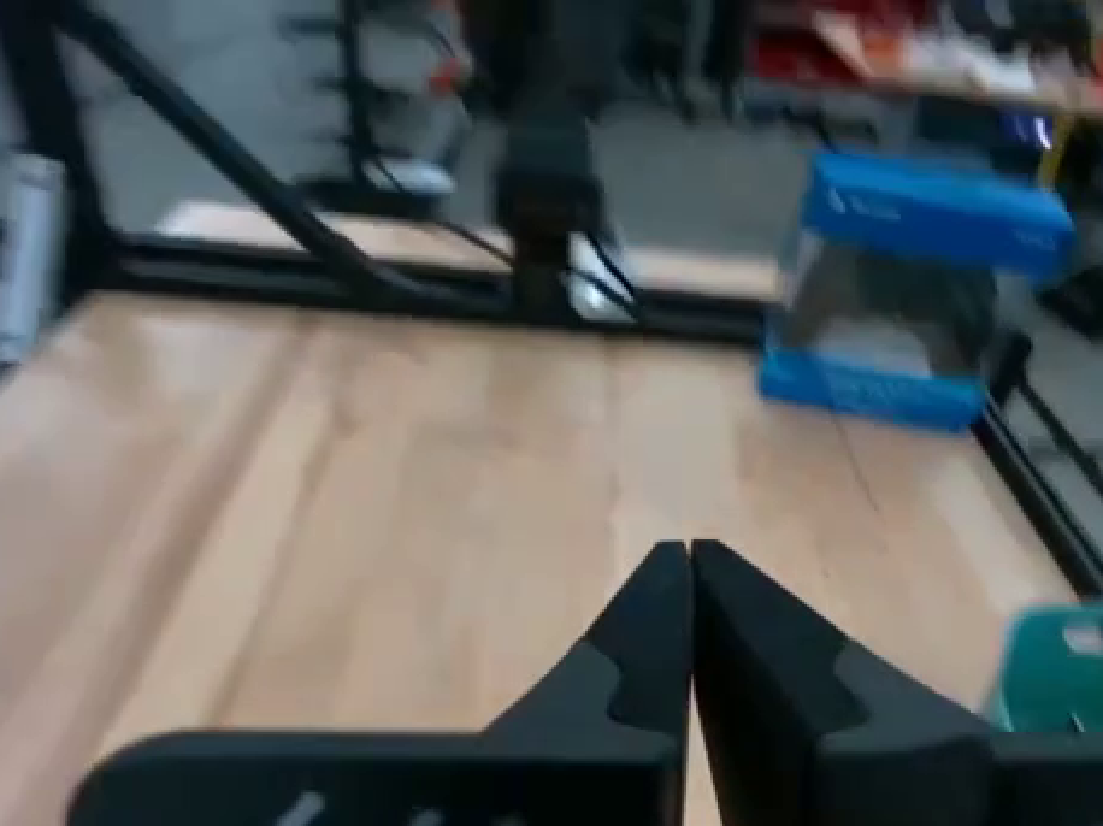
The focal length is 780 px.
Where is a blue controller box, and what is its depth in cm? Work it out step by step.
Position in the image: (918, 227)
Opposite edges: (892, 420), (945, 167)
Size in the image = sqrt((945 - 892)**2 + (420 - 167)**2) = 258 px
True size ~ 18.6 cm
Distance from the camera = focal length * true size / size in the image = 780 * 18.6 / 258 = 56.2 cm
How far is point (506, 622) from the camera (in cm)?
41.9
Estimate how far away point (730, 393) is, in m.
0.617
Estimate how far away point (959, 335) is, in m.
0.569
